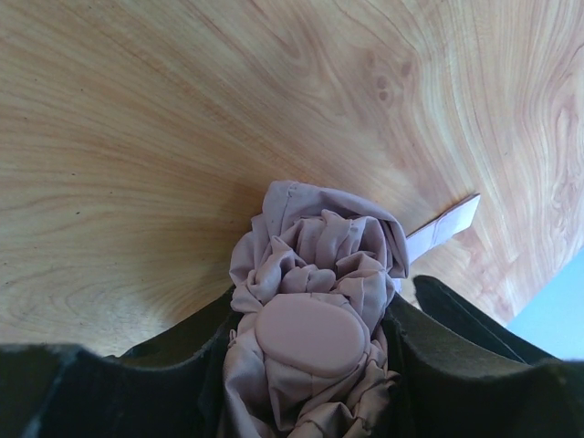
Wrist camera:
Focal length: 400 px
(1) Compare pixel (308, 299) with pixel (255, 159): which one is closer to the camera?
Solution: pixel (308, 299)
(2) Pixel (217, 72) — depth? Give it in inches.
Solution: 3.7 inches
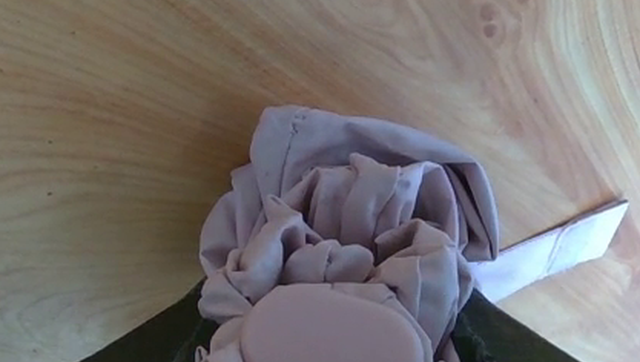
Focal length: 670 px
(3) Compare pixel (83, 313) with pixel (470, 295): which one is closer to the camera?
Solution: pixel (470, 295)
(4) Pixel (553, 304) — depth? Give it in inches.
Solution: 11.0 inches
